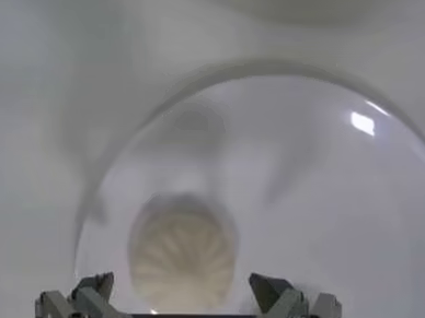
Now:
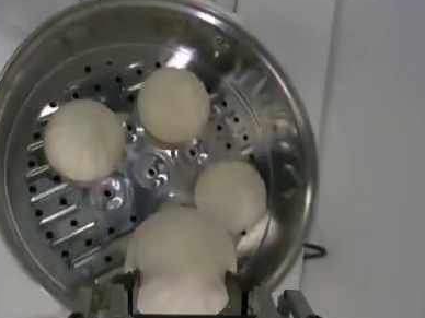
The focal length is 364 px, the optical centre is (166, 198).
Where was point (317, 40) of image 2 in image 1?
out of view
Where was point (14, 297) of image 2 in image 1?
[159, 44]
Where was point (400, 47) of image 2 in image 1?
out of view
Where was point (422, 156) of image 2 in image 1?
out of view
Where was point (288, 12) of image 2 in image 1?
out of view
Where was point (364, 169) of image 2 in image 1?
out of view
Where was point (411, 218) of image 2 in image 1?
out of view
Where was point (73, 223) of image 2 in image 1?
out of view
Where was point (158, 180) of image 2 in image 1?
out of view
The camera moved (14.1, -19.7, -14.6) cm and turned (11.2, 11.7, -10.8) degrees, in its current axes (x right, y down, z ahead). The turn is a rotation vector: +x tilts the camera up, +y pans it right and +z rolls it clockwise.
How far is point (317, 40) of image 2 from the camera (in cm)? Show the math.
Match in image 1: out of view, so can't triangulate
Estimated depth ≈ 69.4 cm
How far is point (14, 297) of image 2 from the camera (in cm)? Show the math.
Match in image 1: (159, 44)
Lens distortion: small
With the camera's turn undone = (159, 44) rotated by (-11.2, -11.7, 10.8) degrees = (108, 115)
Disparity in y = 115 - 297 = -182 px
Pixels from centre = 115 - 198 = -83 px
Depth = (focal length × move down - pixels from centre × move ahead) / disparity = (364 × (-19.7) - (-83) × (-14.6)) / (-182) = (-7170.8 - 1211.8) / (-182) = -8382.6 / (-182) = 46.1 cm
